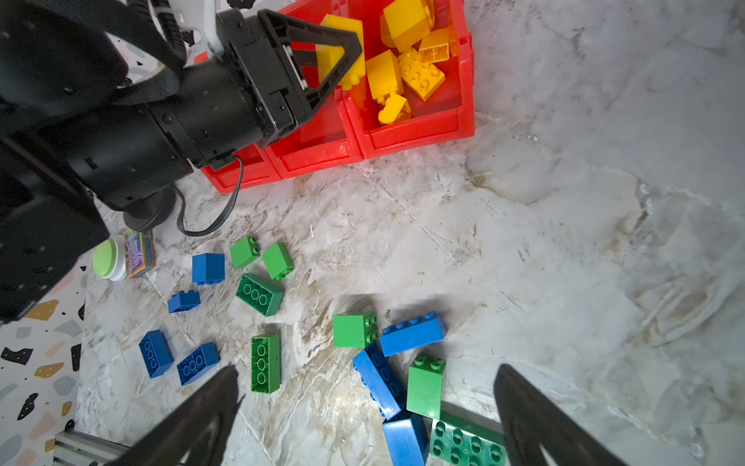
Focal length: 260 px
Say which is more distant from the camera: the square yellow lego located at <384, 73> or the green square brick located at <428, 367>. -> the square yellow lego
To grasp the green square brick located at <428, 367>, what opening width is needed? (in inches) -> 1.2 inches
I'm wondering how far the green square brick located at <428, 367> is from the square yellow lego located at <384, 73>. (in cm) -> 29.4 centimetres
